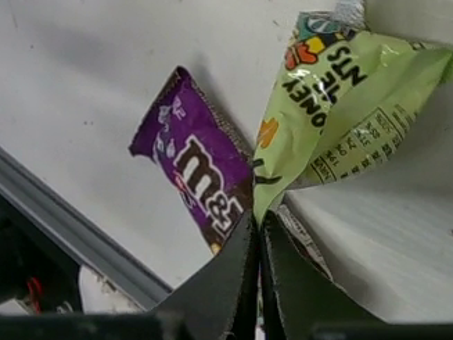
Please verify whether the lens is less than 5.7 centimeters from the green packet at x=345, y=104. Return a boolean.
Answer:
False
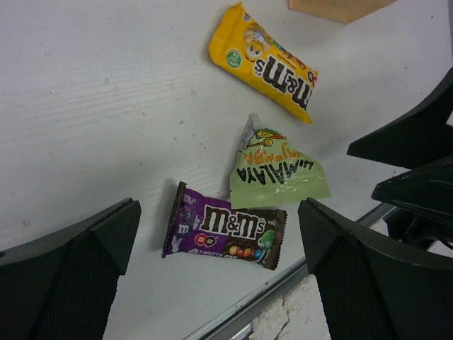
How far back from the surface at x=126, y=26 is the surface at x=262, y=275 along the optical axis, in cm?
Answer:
8.3
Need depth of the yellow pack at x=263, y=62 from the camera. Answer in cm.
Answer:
26.8
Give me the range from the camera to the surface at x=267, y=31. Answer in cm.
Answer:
29.1
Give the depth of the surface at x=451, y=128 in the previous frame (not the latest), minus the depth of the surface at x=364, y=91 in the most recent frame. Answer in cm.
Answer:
-22.8
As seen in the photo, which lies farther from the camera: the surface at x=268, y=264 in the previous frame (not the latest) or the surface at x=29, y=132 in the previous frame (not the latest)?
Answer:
surface at x=29, y=132 in the previous frame (not the latest)
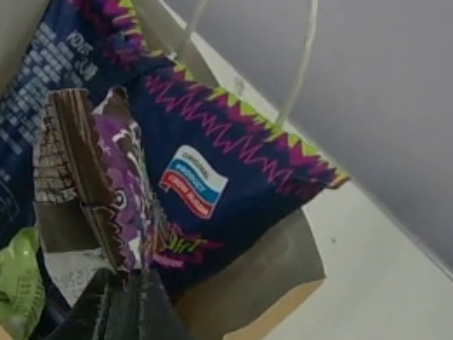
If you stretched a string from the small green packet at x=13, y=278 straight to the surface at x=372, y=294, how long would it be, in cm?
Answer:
43.6
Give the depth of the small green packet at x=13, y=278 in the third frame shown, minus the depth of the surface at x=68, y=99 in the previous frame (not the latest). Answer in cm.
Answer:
9.3
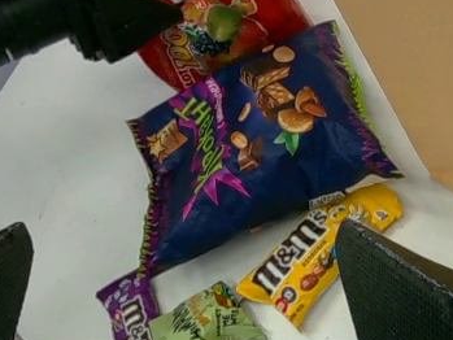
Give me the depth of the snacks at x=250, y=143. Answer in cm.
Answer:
39.5
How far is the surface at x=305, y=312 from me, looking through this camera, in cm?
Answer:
38.1
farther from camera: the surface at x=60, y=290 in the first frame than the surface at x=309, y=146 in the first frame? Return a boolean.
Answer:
True
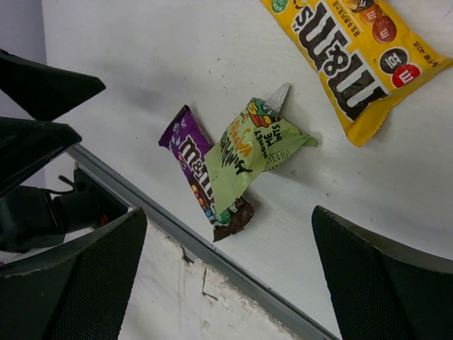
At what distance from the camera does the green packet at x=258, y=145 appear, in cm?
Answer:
19.4
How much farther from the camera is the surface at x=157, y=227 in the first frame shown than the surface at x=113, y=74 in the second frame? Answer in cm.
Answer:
10.0
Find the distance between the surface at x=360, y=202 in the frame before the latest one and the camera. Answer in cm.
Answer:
39.9
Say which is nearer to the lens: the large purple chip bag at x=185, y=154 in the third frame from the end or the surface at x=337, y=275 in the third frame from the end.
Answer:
large purple chip bag at x=185, y=154 in the third frame from the end
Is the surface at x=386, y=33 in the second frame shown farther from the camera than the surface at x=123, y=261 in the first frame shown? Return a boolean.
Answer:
True
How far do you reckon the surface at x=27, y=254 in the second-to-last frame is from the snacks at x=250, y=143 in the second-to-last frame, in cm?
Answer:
27.0
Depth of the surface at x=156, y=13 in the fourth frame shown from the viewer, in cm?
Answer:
44.4
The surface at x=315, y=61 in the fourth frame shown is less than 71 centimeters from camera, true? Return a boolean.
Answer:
True
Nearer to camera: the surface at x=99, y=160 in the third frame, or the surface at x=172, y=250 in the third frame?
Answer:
surface at x=99, y=160 in the third frame
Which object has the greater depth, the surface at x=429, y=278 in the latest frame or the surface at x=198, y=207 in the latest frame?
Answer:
surface at x=198, y=207 in the latest frame
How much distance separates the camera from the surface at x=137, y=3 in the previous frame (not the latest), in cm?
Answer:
42.7
